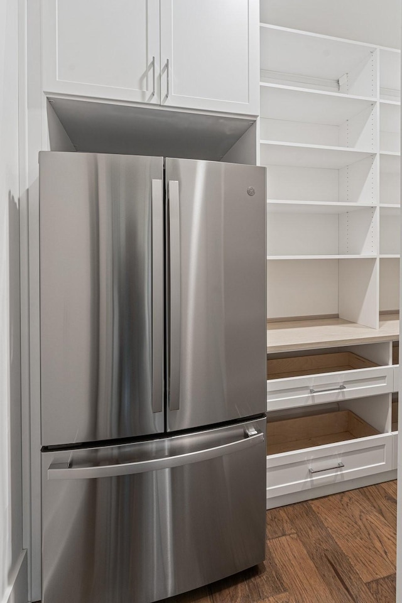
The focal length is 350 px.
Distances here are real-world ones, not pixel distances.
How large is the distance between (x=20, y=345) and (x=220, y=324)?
29.1 inches

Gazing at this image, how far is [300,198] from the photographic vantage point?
2.35 metres

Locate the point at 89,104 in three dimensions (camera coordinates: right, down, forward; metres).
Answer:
(-0.42, -0.73, 1.32)

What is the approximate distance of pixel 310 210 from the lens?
7.28ft

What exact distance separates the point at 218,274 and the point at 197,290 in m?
0.10

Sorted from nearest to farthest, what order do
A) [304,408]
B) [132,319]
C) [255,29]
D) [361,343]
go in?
[132,319]
[255,29]
[361,343]
[304,408]

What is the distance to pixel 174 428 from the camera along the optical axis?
1257 millimetres

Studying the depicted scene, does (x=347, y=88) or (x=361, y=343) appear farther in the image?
(x=347, y=88)

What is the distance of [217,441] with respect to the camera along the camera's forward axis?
1.33 metres

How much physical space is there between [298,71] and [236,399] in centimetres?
208

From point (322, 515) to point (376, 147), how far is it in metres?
2.05

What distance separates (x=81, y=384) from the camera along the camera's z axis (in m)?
1.17

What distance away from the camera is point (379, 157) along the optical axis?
2.20 m

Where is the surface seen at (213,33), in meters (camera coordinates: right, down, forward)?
(0.05, -1.06, 1.40)

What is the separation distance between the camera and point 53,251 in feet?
3.72

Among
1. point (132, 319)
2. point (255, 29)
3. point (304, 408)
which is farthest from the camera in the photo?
point (304, 408)

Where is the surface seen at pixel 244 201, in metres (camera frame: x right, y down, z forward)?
(0.16, -0.37, 1.31)

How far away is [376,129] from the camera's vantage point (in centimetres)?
208

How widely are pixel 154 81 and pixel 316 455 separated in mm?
1876

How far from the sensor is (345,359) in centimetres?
232

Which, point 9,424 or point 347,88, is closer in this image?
point 9,424

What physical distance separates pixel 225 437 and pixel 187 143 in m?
1.37

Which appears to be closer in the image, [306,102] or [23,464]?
[23,464]
